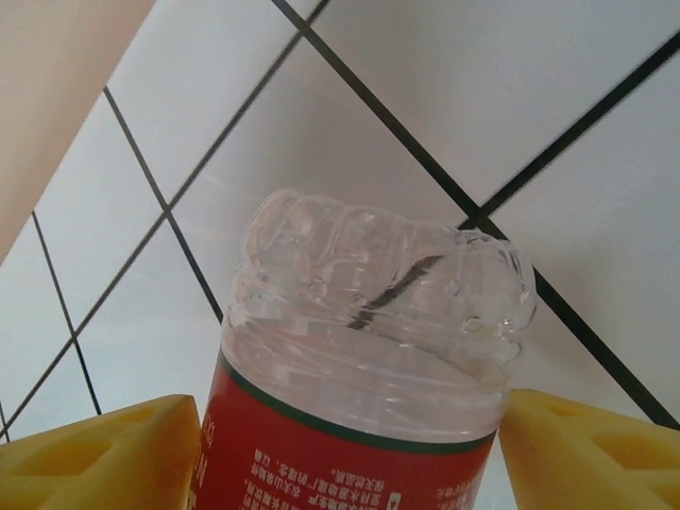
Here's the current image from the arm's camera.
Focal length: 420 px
> Which of the bottle located at <305, 369> or the label located at <270, 456> would a wiper moving upward from the image's bottom border reach sooner?
the label
> Picture a shutter sliding up over the image from the bottom. Which gets covered first: the bottle located at <305, 369> or the label located at <270, 456>?
the label
